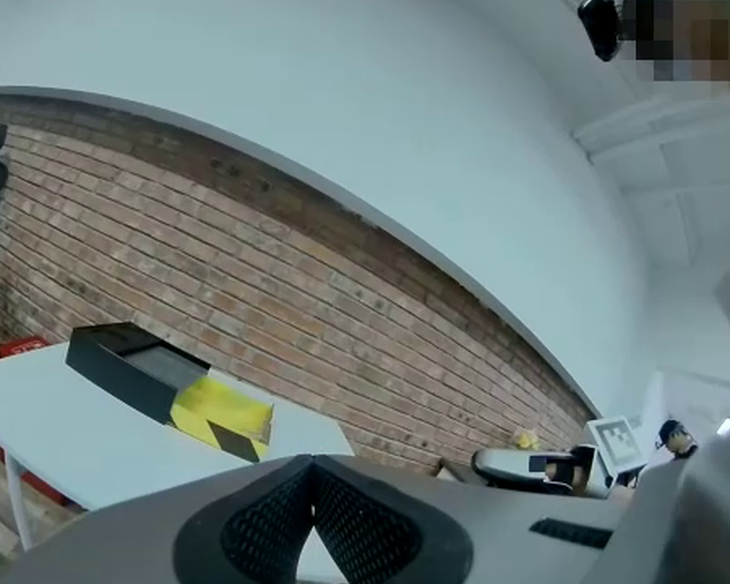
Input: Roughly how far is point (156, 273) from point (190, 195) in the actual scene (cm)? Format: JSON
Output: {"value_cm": 28.2}
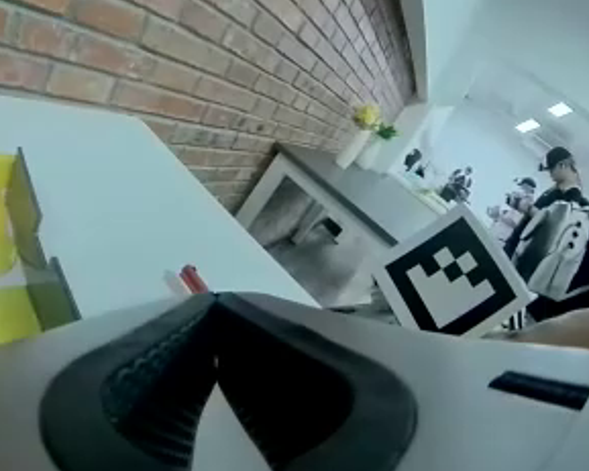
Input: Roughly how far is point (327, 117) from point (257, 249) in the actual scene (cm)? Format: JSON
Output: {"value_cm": 98.5}
